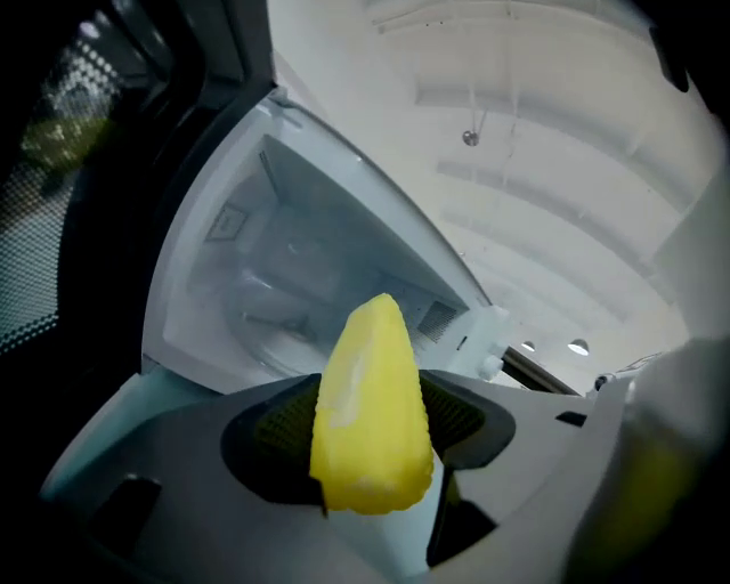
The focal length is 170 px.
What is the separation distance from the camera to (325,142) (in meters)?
0.09

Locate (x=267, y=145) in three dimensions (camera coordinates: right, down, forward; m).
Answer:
(-0.071, -0.105, 0.092)

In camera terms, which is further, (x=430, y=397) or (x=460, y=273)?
(x=460, y=273)

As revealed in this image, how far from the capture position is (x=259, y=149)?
8.8 cm

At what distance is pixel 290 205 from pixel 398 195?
274 mm

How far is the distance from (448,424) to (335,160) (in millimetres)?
168

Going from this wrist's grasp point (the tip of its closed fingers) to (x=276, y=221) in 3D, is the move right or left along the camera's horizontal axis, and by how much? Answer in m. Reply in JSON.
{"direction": "left", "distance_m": 0.194}

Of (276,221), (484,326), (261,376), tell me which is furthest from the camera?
(276,221)

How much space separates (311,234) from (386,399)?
1.157ft

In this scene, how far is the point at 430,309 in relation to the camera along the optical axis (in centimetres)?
26.6

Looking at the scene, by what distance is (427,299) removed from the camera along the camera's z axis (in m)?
0.28

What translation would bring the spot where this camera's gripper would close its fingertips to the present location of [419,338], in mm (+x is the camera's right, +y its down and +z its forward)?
(74, 20, 147)

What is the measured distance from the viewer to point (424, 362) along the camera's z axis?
228 millimetres

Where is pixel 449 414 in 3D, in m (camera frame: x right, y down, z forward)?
(0.039, 0.058, 0.066)

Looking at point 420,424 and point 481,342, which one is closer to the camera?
point 420,424

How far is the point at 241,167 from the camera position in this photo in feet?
0.28

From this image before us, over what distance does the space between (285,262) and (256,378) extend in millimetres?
269

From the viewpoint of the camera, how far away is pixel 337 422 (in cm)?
7.3

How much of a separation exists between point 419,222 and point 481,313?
0.17m

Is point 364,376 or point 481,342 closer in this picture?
point 364,376

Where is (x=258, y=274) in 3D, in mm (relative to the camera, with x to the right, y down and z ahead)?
(-238, -37, 343)

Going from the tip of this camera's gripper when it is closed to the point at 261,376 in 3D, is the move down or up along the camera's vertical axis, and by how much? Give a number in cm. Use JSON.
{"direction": "down", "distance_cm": 3.8}

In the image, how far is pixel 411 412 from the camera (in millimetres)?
76

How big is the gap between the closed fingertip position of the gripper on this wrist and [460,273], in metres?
0.13

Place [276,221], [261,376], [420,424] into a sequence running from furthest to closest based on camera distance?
[276,221]
[261,376]
[420,424]

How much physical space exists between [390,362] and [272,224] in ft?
1.17

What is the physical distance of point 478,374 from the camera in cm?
22.1
